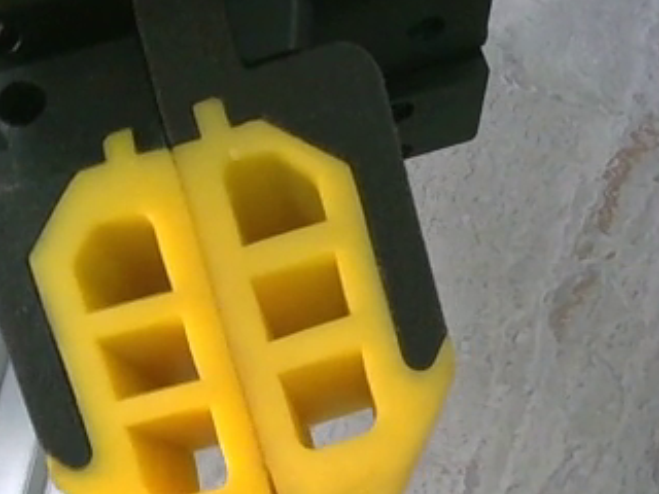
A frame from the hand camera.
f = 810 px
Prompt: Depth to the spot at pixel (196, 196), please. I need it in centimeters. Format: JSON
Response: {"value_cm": 9.6}

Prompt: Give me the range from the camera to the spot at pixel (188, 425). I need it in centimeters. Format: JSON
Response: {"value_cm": 9.8}

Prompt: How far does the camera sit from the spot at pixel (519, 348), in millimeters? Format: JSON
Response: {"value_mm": 297}

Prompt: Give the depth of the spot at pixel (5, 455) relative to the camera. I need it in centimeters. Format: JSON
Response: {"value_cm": 29.8}

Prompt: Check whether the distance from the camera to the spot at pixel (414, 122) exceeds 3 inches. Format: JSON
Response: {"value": true}

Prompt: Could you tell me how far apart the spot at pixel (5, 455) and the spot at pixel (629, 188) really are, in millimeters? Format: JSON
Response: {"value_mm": 271}

